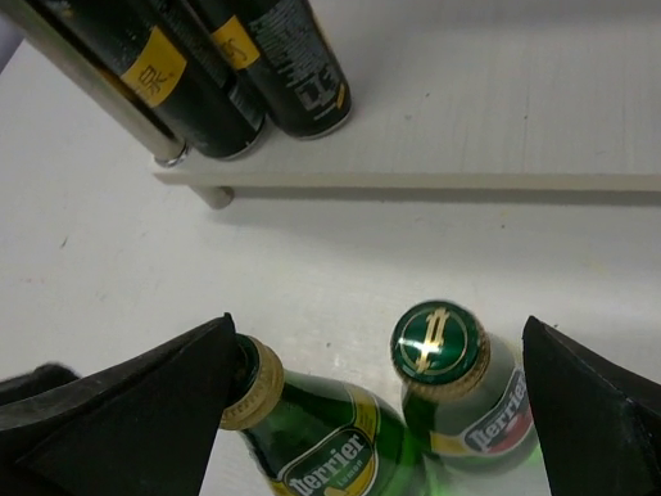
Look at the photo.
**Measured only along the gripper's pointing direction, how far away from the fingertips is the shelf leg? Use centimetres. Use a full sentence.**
Depth-wise, along the approach, the shelf leg lies in front of the fingers by 22.3 centimeters.

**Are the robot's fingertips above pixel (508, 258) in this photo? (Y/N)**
N.

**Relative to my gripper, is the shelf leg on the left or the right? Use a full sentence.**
With respect to the fingers, the shelf leg is located on the left.

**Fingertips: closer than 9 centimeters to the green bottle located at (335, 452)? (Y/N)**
Y.

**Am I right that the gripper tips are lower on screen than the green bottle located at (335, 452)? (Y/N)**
N.

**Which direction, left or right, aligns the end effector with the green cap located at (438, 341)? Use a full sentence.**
Relative to the end effector, the green cap located at (438, 341) falls on the right.

